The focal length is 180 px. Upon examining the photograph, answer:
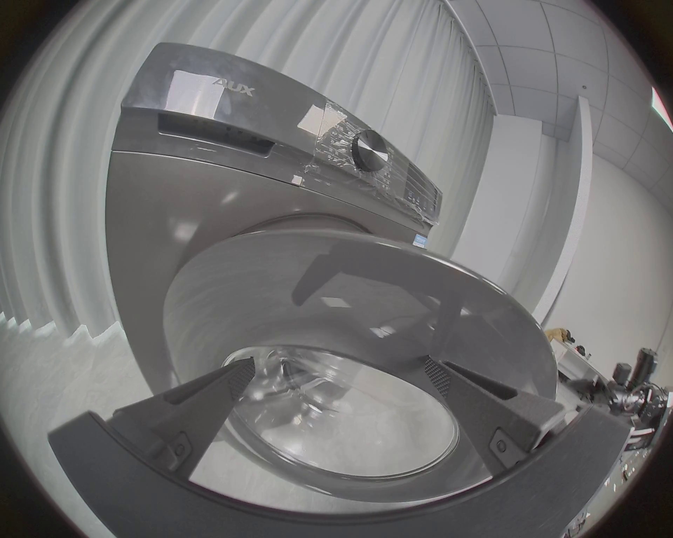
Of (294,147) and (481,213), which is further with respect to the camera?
(481,213)

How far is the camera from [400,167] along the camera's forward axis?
28.5cm

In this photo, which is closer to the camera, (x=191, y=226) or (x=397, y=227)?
(x=191, y=226)

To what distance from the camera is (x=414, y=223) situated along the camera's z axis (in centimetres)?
37.7

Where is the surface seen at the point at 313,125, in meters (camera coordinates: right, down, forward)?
(-0.026, -0.166, 0.175)

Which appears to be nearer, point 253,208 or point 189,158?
point 189,158

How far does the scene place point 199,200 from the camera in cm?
15.2

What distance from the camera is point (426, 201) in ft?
1.192

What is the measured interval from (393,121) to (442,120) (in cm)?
62.8

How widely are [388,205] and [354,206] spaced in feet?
0.249

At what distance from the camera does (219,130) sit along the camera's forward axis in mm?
130

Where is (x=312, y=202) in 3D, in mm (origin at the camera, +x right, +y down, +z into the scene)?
(-30, -85, 226)

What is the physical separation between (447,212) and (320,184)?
1.860 meters

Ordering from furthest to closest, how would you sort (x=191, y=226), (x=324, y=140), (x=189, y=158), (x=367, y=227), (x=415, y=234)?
(x=415, y=234) → (x=367, y=227) → (x=324, y=140) → (x=191, y=226) → (x=189, y=158)

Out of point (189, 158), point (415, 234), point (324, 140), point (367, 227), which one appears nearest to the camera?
point (189, 158)

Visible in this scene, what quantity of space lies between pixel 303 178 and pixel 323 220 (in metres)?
0.067

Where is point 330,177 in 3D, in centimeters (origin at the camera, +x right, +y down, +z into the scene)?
(-0.8, -11.8, 21.8)

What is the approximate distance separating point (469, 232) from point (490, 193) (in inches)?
23.62

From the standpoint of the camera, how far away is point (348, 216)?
10.62 inches

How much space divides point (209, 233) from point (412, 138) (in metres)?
1.264

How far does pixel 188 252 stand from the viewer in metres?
0.166

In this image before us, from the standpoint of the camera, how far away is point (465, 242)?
2.120m

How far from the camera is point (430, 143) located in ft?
3.494
